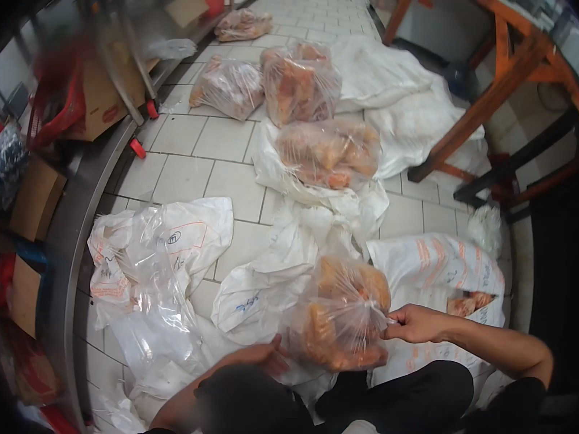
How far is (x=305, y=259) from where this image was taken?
0.64 meters

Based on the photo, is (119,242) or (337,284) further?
(119,242)

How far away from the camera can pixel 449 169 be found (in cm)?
70.1

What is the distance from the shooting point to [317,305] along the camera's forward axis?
415 millimetres

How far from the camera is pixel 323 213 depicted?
1.922 ft

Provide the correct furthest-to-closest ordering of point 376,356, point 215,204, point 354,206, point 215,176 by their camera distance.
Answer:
point 215,176 > point 215,204 > point 354,206 > point 376,356

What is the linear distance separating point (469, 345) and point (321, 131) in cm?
65.9

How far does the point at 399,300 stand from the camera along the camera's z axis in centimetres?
59.3

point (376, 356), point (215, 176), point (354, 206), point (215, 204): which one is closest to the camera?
point (376, 356)

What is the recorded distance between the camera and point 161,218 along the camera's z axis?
628mm

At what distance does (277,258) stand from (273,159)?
297 millimetres

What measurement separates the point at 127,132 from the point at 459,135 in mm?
1110

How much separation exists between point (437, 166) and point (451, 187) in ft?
0.73

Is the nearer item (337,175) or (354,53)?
(337,175)

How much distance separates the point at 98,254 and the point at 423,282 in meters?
1.05

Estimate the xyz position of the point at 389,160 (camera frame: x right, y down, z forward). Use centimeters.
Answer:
(37.5, -21.4, 76.2)

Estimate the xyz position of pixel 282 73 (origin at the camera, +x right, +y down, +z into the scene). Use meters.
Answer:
(-0.028, -0.473, 0.625)

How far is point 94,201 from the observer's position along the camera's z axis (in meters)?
0.56

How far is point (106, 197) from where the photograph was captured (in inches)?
25.29

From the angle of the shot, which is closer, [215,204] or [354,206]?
[354,206]

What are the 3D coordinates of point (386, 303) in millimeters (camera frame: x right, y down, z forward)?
(202, 184, 415)

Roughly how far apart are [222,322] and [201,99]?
0.80m

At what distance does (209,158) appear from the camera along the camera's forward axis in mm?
756
